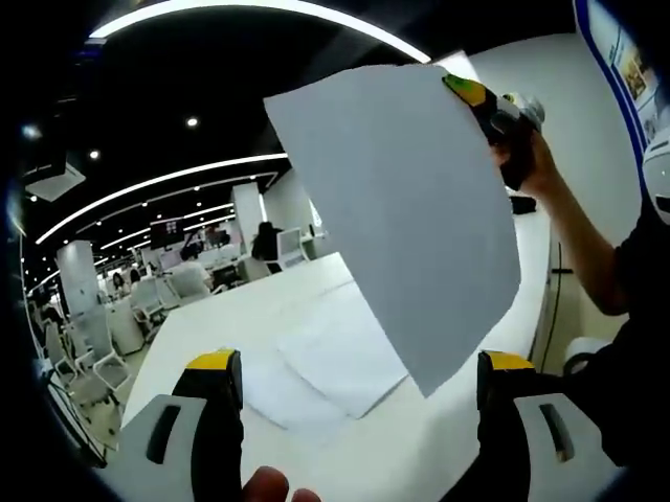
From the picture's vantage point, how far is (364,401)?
0.219 m

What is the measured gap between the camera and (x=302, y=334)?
42.7cm

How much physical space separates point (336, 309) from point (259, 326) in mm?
207

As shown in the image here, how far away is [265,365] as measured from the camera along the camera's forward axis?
327 millimetres

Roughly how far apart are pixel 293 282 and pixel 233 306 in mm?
268

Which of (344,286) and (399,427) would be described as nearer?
(399,427)

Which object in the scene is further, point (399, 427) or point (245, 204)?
point (245, 204)

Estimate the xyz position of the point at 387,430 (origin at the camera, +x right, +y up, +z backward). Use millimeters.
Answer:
(33, -184, -170)

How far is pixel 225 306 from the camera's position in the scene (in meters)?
0.721

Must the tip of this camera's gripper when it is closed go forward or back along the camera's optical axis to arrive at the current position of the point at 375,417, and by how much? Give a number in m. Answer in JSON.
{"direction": "forward", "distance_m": 0.068}

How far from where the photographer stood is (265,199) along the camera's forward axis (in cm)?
684.5

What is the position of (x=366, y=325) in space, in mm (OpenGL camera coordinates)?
(22, -143, -411)

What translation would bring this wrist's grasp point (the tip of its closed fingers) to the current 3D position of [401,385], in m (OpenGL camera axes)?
(0.060, -0.117, -0.112)

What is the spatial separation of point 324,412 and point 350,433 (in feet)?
0.159

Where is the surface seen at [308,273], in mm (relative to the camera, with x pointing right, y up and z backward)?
(-217, -99, -992)

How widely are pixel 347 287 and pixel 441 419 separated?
534 mm

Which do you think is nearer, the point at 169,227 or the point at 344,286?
the point at 344,286

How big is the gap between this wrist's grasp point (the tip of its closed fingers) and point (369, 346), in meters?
0.237

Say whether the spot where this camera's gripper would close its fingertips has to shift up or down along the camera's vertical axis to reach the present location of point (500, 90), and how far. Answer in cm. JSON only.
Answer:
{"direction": "up", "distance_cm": 174.1}

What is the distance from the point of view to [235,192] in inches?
200.67

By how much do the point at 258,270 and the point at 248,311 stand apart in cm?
264.8

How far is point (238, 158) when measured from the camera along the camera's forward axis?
3.541 meters

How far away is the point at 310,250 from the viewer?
3.737 m

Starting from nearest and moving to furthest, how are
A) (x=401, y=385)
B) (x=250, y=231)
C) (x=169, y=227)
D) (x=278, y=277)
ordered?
(x=401, y=385) → (x=278, y=277) → (x=169, y=227) → (x=250, y=231)

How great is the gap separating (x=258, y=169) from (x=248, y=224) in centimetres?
147.0

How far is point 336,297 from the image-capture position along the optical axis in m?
0.606

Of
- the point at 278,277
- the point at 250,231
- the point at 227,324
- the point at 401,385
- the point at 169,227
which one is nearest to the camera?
the point at 401,385
